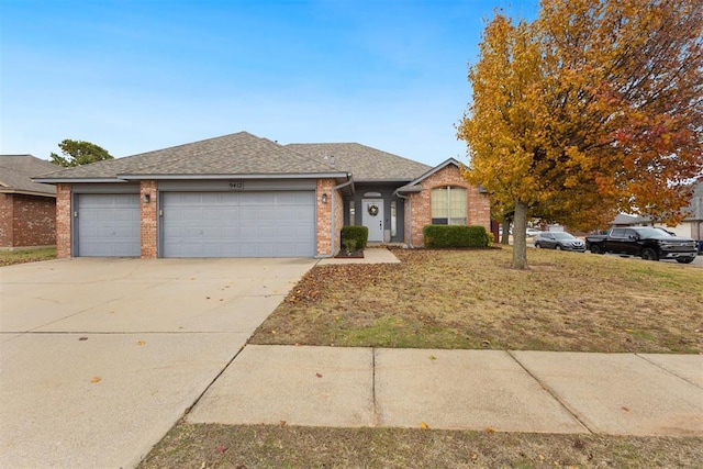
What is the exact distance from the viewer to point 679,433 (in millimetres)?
2100

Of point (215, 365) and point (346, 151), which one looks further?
point (346, 151)

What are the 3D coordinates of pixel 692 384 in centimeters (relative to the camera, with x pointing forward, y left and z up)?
(275, -301, -133)

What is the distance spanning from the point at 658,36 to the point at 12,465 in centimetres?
1176

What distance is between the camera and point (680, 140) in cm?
667

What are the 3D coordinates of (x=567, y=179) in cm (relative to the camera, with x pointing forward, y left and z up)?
(798, -552, 140)

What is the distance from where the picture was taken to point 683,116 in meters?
6.92

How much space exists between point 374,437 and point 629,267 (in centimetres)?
1208

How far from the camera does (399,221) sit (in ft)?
57.8

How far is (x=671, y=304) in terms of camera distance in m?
5.51

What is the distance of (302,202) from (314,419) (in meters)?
9.93

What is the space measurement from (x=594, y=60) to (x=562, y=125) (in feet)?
4.76

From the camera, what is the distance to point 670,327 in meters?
4.29

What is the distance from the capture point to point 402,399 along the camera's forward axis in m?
2.50

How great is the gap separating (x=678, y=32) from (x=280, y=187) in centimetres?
1123

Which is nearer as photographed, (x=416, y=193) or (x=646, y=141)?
(x=646, y=141)

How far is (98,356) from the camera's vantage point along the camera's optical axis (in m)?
3.29

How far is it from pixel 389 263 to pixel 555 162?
17.8ft

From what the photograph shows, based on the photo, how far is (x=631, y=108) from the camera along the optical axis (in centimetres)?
686

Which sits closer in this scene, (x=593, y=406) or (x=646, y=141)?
(x=593, y=406)

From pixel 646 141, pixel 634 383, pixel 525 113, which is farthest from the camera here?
pixel 525 113

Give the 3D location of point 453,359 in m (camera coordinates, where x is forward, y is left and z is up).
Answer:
(3.23, -1.05, -1.30)

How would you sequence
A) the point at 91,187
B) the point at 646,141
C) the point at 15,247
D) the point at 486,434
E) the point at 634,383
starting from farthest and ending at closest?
the point at 15,247 → the point at 91,187 → the point at 646,141 → the point at 634,383 → the point at 486,434
